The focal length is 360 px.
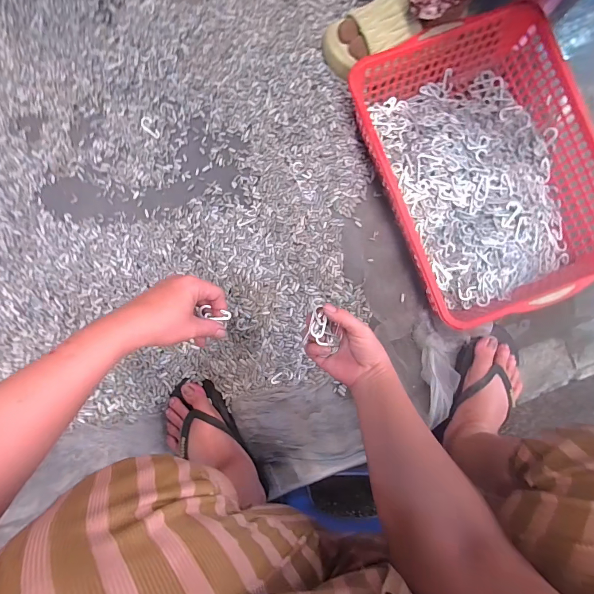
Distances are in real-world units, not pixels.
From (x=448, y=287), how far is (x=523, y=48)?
37.6 cm

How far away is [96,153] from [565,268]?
78.2 centimetres

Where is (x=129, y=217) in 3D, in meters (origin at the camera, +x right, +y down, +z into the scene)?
(-0.280, -0.131, 0.601)

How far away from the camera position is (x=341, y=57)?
0.574 meters

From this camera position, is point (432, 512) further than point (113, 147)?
No

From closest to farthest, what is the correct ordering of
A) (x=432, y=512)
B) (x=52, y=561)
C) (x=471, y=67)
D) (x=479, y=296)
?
(x=52, y=561)
(x=432, y=512)
(x=479, y=296)
(x=471, y=67)

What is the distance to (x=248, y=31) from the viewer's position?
621 millimetres

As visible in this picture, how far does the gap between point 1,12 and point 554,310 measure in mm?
1003

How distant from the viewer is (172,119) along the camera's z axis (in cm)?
62.0

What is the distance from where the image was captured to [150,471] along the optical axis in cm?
25.4

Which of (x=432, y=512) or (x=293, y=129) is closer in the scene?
(x=432, y=512)

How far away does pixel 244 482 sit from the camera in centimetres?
49.2

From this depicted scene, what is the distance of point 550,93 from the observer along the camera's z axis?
53.7 cm

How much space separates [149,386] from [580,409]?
0.818 metres

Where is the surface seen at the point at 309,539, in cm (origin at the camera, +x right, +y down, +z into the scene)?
(1.2, 24.0, 33.5)

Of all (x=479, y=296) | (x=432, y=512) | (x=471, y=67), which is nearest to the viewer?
(x=432, y=512)

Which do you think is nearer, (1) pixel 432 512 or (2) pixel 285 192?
(1) pixel 432 512

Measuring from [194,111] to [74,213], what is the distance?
26.3 cm

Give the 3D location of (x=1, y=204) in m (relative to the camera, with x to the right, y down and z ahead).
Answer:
(-0.476, -0.147, 0.580)

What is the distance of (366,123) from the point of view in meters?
0.515

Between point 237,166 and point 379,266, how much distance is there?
29.0 cm

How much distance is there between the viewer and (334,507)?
66.0 cm

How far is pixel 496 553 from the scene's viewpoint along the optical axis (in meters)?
0.244
